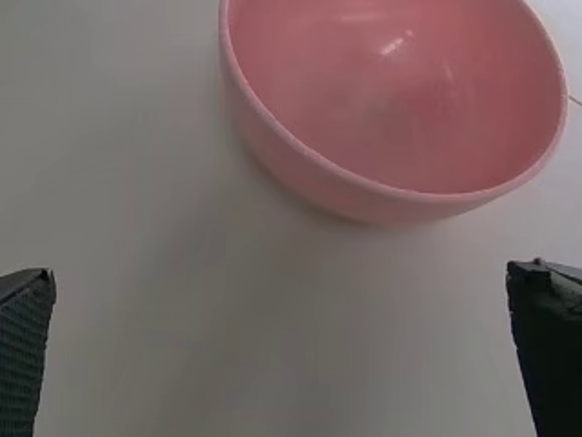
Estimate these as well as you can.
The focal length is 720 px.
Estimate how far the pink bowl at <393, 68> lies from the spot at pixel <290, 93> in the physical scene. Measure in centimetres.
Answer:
roughly 5.0 cm
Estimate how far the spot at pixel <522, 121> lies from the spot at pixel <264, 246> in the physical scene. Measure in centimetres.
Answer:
roughly 11.2 cm
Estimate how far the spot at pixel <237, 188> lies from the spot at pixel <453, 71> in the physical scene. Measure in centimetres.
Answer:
roughly 10.9 cm
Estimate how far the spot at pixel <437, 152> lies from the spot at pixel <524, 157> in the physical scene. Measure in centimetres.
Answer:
roughly 4.1 cm
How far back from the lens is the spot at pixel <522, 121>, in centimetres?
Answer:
roughly 28.8 cm
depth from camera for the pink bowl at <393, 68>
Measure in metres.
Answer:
roughly 0.321 m
